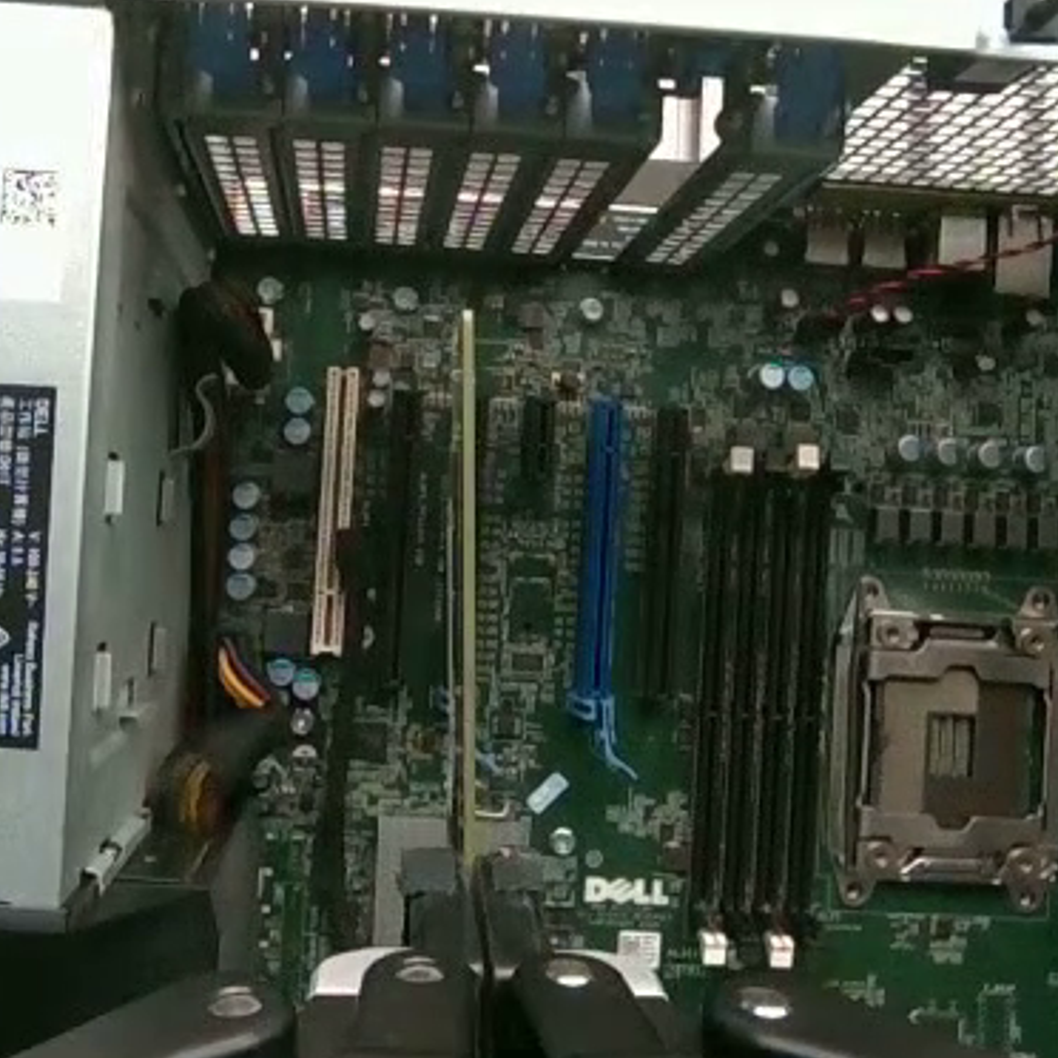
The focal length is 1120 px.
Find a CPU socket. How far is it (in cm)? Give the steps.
Pixel: (954, 703)
Edge pixels: (946, 883), (954, 619)
Size in the image = sqrt((954 - 946)^2 + (883 - 619)^2) = 264 px
True size: about 8.3 cm
Distance from the camera = focal length * true size / size in the image = 1120 * 8.3 / 264 = 35.2 cm
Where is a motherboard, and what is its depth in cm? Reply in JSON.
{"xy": [763, 595], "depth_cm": 35.0}
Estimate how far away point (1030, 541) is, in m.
0.351
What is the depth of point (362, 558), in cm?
32.8
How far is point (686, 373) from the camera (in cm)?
35.3
